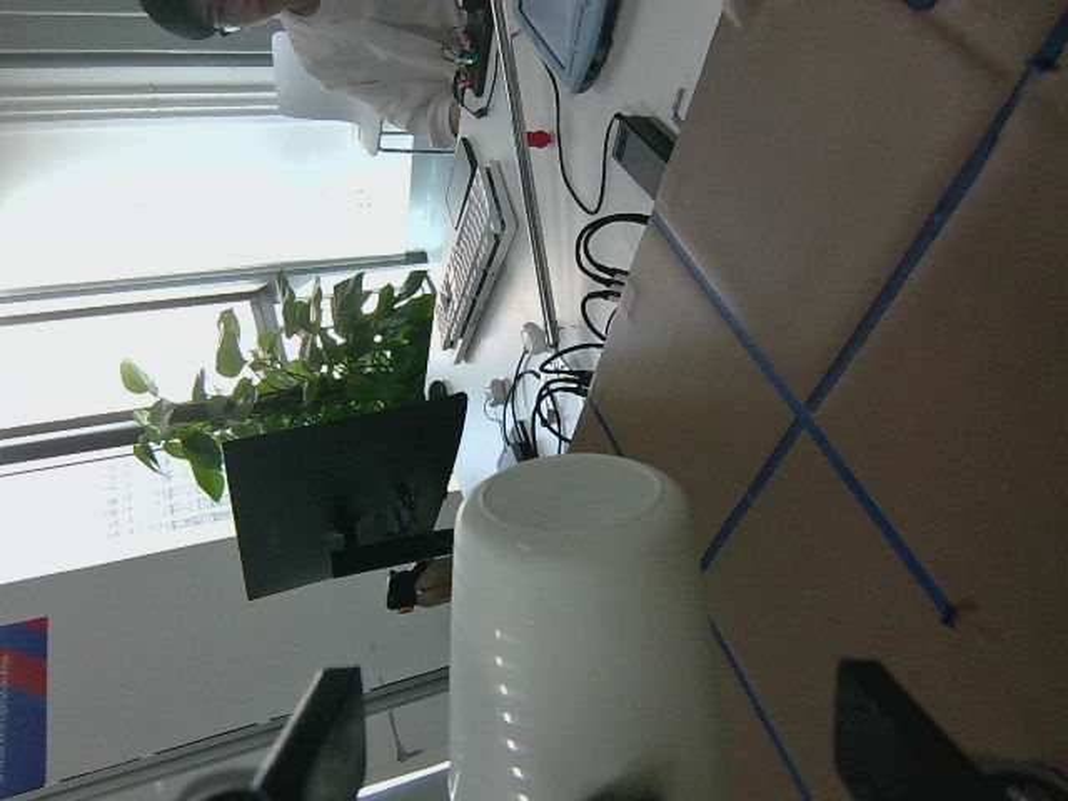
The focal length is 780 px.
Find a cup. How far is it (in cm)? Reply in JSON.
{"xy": [578, 634], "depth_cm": 19.4}
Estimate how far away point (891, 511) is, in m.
0.480
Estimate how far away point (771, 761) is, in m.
0.643
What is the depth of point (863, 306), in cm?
47.5
